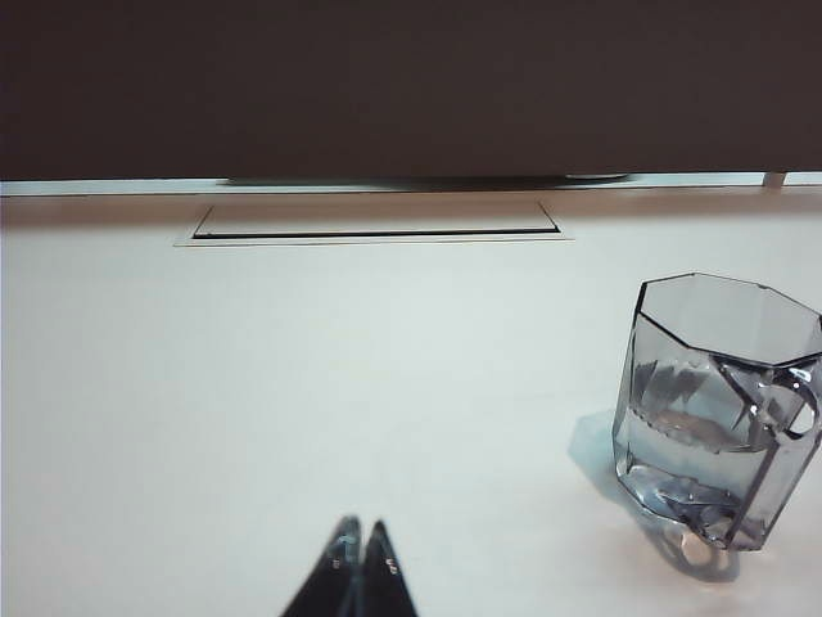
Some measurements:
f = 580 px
What's the remaining forward stroke to the mug at (718, 409) (inches)? Roughly is fine.
Answer:
5
distance left right from fingers to the mug at (718, 409) (inches)? Roughly is fine.
Answer:
right by 5
